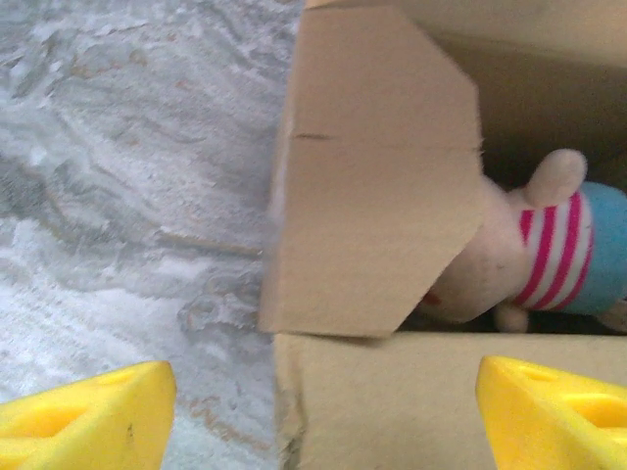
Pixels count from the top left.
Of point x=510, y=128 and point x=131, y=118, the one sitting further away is point x=131, y=118.
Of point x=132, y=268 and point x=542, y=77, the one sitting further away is point x=132, y=268.
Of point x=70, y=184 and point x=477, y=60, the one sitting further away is point x=70, y=184.
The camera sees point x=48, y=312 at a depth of 258mm.
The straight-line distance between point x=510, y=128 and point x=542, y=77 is 51mm.
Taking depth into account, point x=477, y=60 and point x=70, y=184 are 280mm apart.
